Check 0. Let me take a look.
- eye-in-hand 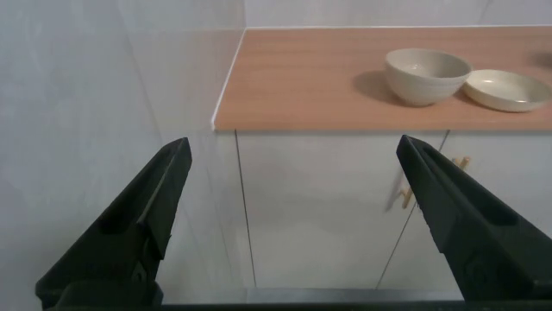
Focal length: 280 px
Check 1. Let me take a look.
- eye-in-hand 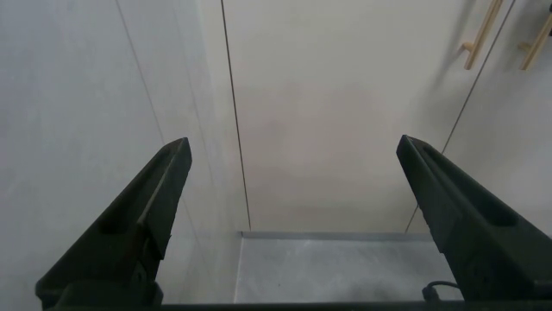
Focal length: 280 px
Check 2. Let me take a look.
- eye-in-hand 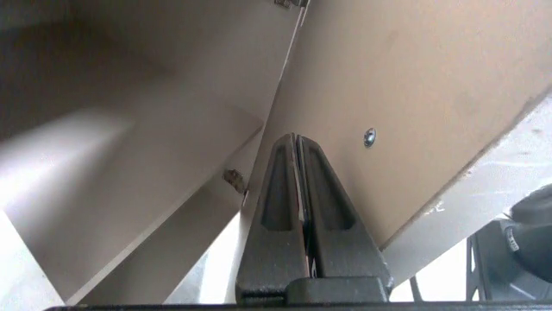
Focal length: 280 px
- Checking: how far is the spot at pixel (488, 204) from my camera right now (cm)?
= 8.6
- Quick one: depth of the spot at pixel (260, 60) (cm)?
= 46.6
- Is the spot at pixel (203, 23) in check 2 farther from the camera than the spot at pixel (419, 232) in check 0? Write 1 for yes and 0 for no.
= 0
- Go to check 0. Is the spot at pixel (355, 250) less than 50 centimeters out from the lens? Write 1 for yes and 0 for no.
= 0
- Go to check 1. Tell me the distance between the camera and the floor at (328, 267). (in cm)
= 73.9
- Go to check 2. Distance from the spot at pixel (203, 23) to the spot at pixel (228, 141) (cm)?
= 20.4
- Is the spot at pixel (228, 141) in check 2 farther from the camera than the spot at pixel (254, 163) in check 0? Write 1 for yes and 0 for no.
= 0
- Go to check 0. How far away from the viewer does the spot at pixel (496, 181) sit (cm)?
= 53.2
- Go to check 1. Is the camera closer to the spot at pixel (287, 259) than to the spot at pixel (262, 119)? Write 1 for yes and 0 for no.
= 0
